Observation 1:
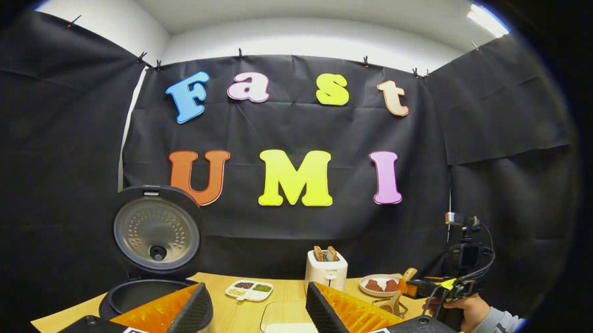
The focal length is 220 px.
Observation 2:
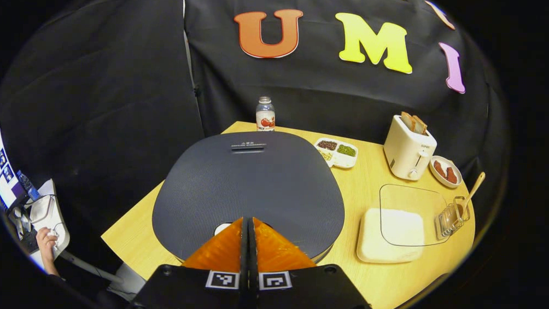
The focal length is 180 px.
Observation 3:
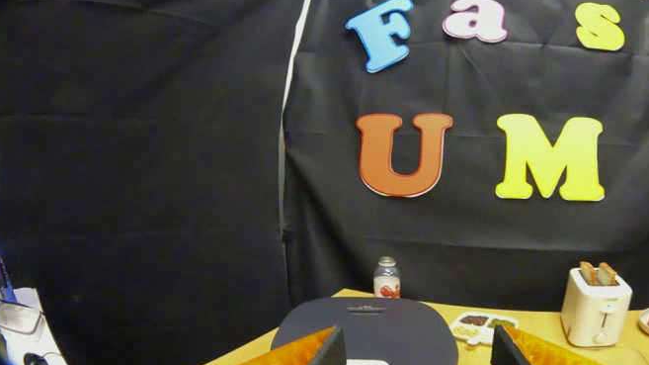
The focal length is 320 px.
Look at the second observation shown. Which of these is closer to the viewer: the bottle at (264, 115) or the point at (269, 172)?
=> point at (269, 172)
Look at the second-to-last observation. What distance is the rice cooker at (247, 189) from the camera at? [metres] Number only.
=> 0.180
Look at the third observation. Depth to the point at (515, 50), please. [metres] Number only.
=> 0.768
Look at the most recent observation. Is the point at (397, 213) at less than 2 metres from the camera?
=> Yep
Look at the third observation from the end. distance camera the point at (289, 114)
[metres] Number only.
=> 1.010
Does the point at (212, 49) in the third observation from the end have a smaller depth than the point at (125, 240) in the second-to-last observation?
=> Nope
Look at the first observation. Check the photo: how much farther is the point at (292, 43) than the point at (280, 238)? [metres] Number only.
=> 0.321
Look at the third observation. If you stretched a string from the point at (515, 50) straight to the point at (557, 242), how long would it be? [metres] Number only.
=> 0.684
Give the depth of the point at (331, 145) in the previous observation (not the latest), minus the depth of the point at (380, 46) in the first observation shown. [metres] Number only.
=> -0.691
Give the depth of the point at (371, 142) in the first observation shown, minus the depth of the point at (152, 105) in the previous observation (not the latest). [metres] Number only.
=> 0.365
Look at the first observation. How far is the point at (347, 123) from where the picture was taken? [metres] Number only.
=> 1.029
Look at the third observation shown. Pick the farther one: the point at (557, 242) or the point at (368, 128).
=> point at (368, 128)
